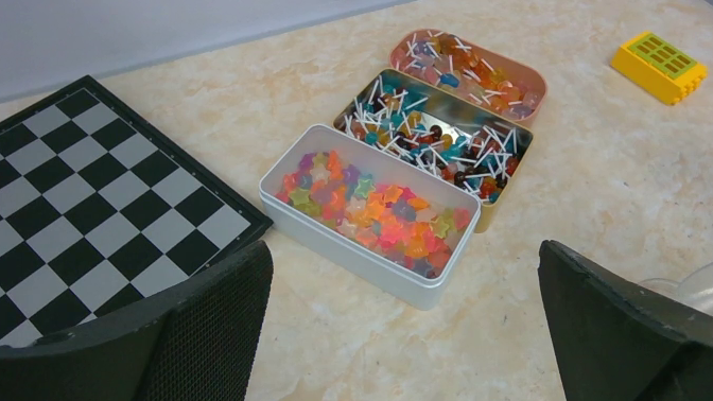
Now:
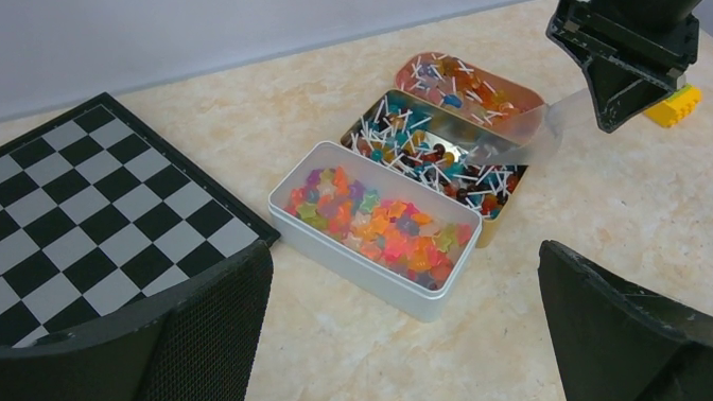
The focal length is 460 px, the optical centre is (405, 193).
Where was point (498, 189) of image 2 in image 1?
[497, 172]
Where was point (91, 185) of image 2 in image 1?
[76, 172]
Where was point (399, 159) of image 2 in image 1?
[395, 142]
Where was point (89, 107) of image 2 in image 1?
[71, 91]
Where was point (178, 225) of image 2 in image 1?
[167, 213]
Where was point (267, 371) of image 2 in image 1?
[262, 363]
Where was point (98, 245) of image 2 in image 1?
[84, 235]
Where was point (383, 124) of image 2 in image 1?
[378, 105]
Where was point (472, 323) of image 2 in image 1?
[471, 310]
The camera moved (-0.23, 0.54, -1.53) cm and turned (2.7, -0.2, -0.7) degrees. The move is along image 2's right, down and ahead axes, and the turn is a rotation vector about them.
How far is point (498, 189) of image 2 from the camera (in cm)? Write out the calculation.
In image 1: (497, 172)
Lens distortion: small
With the camera's turn undone = (497, 172) rotated by (-2.7, 0.2, 0.7) degrees = (499, 195)
Shift in y = 195 - 189 = 6 px, too small to triangulate
Depth: about 50.2 cm
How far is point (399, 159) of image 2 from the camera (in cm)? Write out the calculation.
In image 1: (395, 142)
Lens distortion: small
With the camera's turn undone = (395, 142) rotated by (-2.7, 0.2, 0.7) degrees = (397, 164)
Shift in y = 164 - 159 = 5 px, too small to triangulate
Depth: about 52.0 cm
